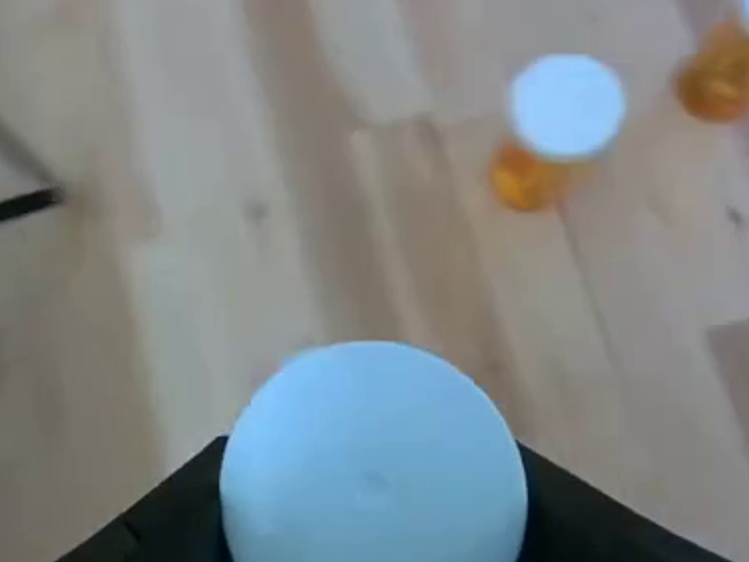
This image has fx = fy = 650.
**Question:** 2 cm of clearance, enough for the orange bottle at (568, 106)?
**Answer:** No

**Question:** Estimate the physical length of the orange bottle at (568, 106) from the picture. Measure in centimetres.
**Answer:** 7.1 cm

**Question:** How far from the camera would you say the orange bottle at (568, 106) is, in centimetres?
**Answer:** 25.6 cm

